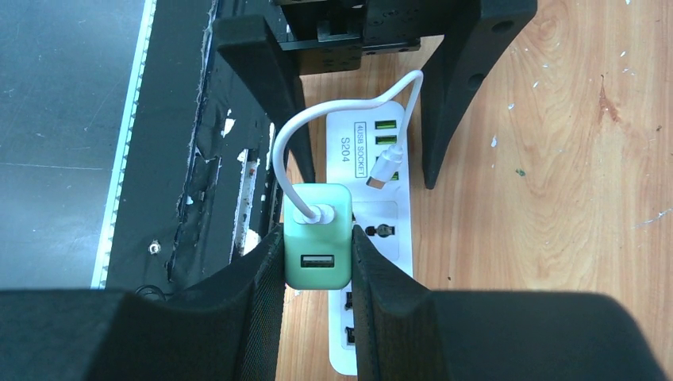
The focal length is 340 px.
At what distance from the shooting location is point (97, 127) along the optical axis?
0.274 meters

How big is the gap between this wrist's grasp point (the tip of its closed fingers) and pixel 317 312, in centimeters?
10.0

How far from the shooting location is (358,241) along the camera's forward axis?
0.121 m

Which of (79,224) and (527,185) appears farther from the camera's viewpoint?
(79,224)

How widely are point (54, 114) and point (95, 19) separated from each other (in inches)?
3.45

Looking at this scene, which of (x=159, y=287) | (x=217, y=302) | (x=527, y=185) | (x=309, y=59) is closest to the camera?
(x=217, y=302)

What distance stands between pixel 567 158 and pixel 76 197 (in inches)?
14.04

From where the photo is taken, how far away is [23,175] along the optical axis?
0.281m

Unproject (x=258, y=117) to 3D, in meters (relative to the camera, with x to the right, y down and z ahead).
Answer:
(-0.056, -0.052, 0.253)

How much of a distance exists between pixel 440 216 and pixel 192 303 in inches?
7.20

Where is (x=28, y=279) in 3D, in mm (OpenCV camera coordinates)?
(-241, 72, 268)

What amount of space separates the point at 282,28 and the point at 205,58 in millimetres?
63

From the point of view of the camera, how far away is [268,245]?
0.116m

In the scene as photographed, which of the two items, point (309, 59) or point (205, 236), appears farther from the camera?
point (205, 236)

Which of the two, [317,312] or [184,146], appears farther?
[184,146]

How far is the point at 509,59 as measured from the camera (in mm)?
225

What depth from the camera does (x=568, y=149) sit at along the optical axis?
21.2 cm

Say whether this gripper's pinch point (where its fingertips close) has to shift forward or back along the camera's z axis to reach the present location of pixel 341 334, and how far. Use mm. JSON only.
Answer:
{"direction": "forward", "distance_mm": 44}

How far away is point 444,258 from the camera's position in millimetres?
218

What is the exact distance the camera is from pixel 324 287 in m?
0.128

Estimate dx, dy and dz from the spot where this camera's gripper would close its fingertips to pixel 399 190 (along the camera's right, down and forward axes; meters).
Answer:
(0.044, -0.018, 0.049)

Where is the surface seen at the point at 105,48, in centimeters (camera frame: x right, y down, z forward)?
(-18.9, -11.6, 28.1)

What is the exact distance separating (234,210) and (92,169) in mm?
127

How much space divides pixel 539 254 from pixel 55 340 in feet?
0.771

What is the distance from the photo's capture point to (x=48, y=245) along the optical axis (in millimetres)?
269

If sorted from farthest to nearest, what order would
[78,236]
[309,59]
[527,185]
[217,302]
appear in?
[78,236]
[527,185]
[309,59]
[217,302]

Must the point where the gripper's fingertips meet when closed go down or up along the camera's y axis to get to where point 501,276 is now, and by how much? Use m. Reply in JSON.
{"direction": "down", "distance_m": 0.035}
